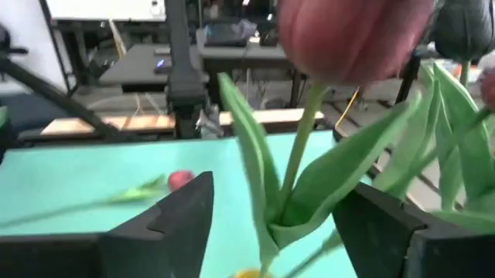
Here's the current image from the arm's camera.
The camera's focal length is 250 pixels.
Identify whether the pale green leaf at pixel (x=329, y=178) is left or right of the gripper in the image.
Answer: I'm going with right.
